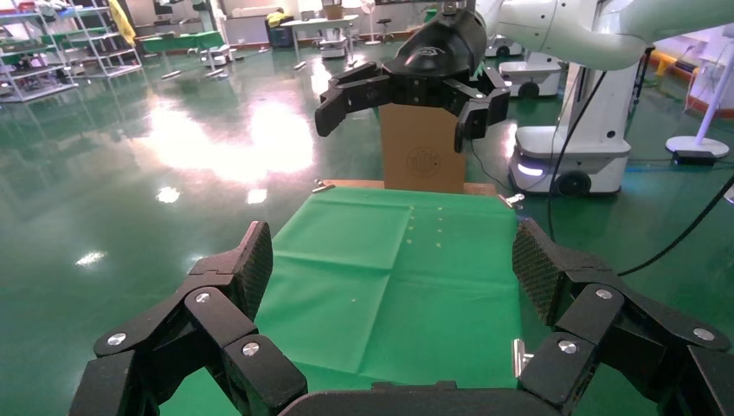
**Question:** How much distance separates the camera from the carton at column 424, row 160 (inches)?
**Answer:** 74.8

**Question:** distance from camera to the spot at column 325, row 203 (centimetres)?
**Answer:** 105.4

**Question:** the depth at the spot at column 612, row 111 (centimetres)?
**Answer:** 209.1

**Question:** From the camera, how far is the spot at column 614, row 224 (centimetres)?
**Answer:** 205.3

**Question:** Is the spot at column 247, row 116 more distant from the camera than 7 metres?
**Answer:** No.

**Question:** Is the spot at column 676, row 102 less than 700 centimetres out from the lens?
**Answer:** Yes.

